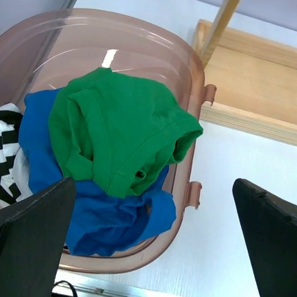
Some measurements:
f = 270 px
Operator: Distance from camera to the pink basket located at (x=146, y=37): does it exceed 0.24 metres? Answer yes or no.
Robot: Yes
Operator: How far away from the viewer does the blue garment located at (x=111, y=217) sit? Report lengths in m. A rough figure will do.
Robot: 0.38 metres
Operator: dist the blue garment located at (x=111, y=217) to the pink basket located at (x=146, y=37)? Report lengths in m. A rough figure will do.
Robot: 0.34 metres
